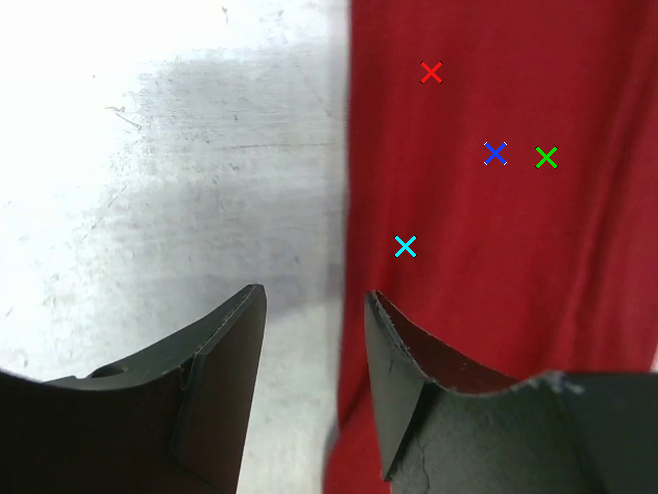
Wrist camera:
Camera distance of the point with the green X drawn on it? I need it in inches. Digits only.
7.1
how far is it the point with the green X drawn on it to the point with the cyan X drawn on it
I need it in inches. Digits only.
3.0
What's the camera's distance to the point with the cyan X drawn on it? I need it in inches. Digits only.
7.0
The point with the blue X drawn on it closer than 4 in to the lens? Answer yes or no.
no
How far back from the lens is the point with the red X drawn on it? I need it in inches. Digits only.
6.1
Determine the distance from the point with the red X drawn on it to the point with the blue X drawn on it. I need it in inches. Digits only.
1.8
